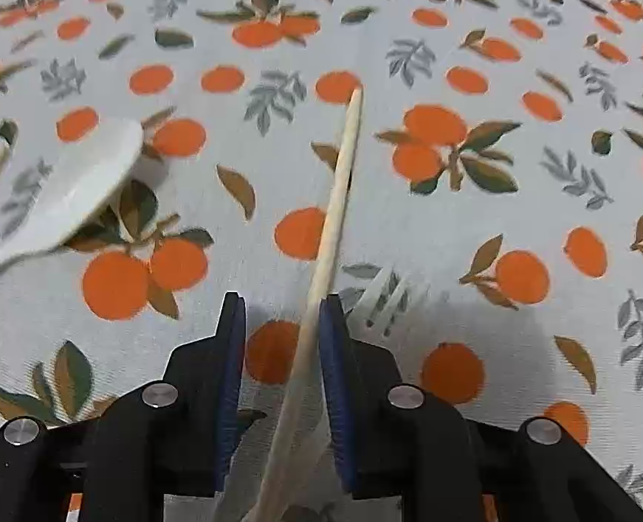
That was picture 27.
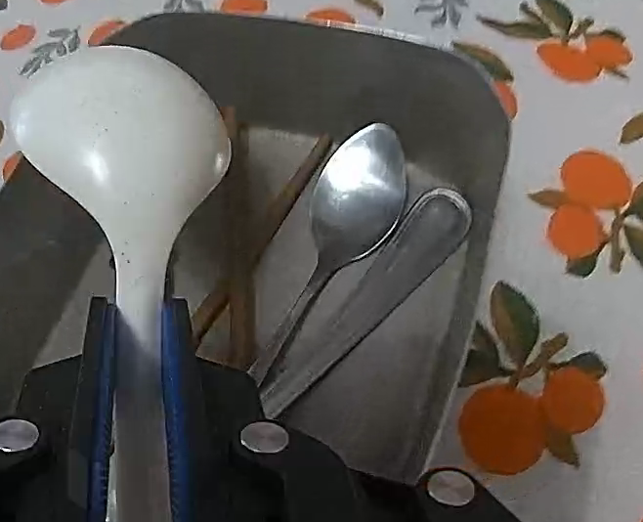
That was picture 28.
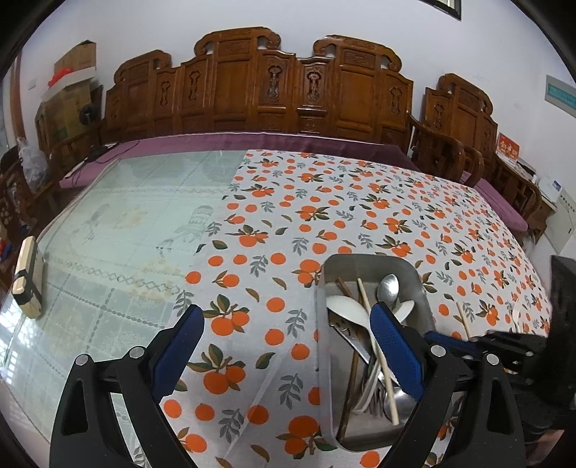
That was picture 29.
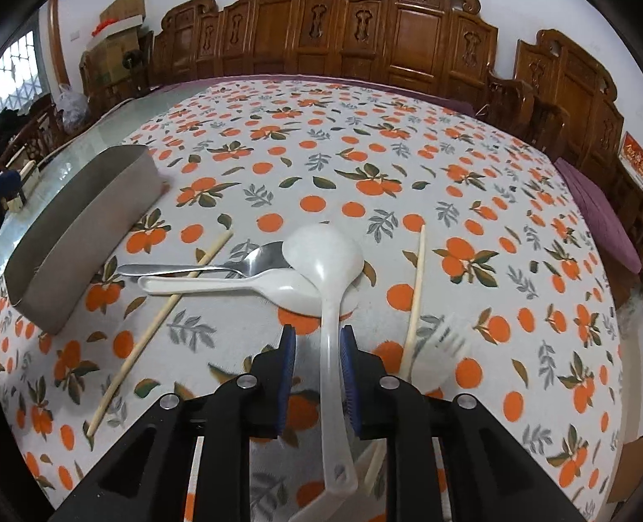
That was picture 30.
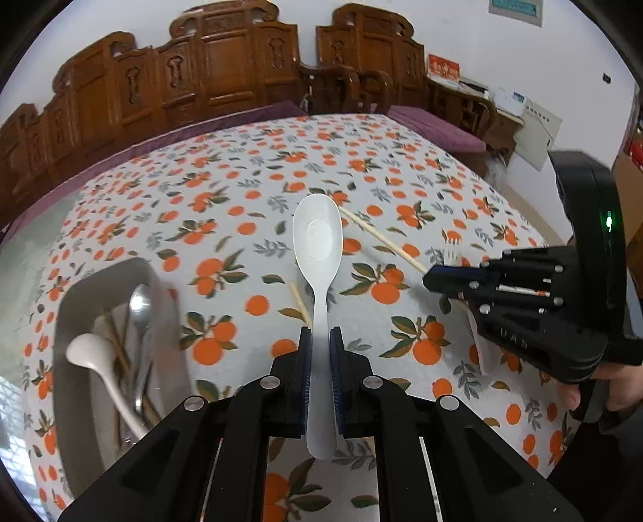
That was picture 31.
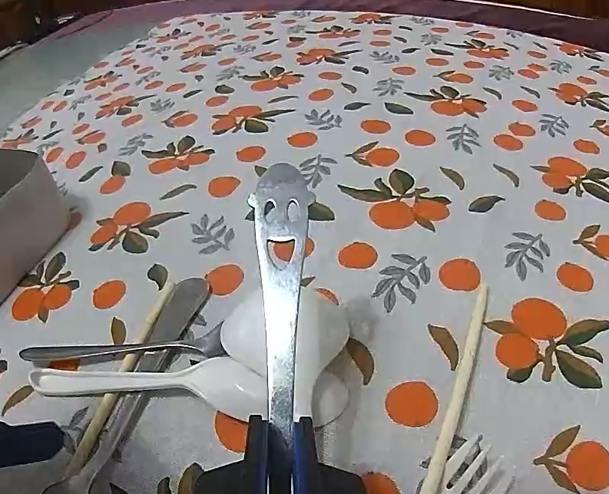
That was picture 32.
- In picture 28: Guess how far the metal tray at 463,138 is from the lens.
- 17.0 centimetres.
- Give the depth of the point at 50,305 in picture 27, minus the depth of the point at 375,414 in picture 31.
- 7.1 centimetres.
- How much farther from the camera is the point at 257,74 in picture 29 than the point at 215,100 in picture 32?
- 55.9 centimetres.
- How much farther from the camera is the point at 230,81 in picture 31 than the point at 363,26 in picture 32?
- 31.4 centimetres.
